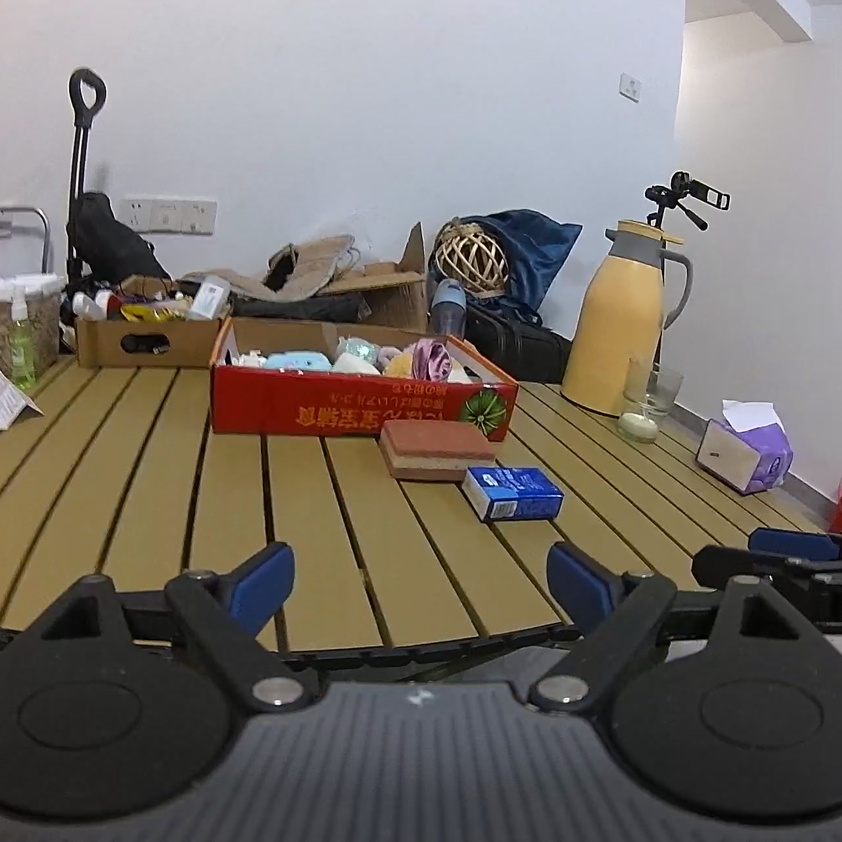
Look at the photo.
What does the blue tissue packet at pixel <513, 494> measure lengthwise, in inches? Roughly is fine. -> I'd say 3 in.
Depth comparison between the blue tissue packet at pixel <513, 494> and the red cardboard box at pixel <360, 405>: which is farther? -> That's the red cardboard box.
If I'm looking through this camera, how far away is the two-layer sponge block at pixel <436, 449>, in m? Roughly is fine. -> 0.44 m or so.
